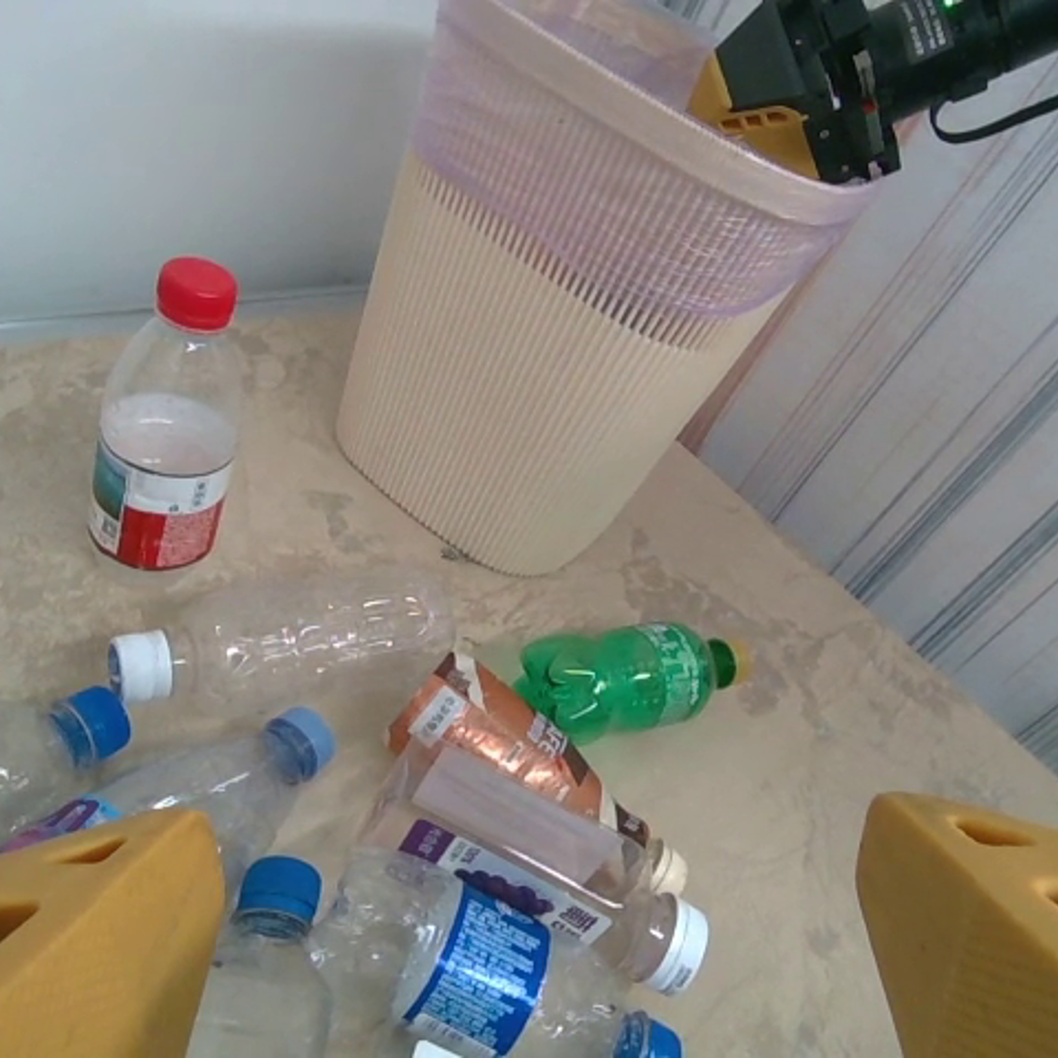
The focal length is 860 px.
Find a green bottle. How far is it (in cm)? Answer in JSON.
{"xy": [633, 677], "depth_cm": 47.4}
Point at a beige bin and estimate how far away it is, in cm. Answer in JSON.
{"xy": [589, 252], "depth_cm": 42.4}
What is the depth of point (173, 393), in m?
0.383
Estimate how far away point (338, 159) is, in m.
0.751
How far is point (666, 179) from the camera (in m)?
0.391
